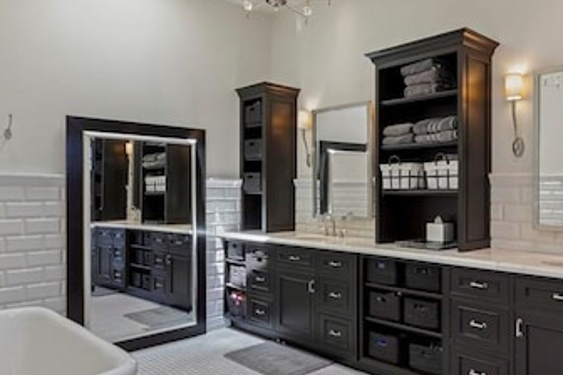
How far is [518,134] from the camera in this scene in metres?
3.50

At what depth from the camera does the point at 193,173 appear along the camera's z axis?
5170 millimetres

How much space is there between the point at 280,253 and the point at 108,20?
2.51 metres

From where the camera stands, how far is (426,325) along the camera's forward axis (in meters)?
3.40

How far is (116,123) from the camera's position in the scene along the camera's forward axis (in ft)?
15.3

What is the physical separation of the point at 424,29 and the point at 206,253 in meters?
2.97

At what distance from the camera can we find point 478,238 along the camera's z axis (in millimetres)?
3567

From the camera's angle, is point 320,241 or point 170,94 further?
point 170,94

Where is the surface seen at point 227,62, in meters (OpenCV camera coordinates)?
(-0.53, -1.29, 5.42)

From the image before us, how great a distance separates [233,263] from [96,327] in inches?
52.4

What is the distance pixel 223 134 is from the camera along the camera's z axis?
5.40 m

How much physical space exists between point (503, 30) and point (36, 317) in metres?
3.84

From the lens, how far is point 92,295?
448 cm

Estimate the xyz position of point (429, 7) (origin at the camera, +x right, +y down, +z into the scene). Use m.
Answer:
(1.24, -1.49, 4.12)

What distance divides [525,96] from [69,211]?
3636mm

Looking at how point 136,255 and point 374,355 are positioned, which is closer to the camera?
point 374,355

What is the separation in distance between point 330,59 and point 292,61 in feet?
1.92

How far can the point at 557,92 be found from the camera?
10.8 feet

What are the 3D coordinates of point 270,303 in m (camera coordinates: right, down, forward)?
(-0.08, 1.05, 4.66)

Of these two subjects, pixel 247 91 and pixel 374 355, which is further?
pixel 247 91

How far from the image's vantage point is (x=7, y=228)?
4.12 metres
